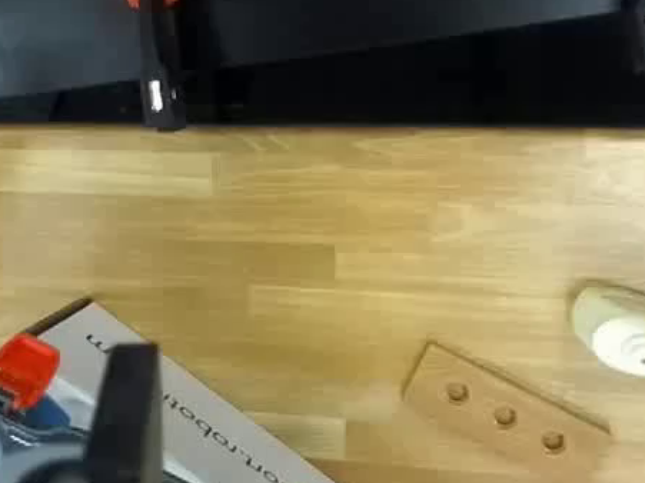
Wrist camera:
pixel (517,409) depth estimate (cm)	62
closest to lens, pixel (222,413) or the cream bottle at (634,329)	cream bottle at (634,329)
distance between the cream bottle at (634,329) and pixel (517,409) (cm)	11
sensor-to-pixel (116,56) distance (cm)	62
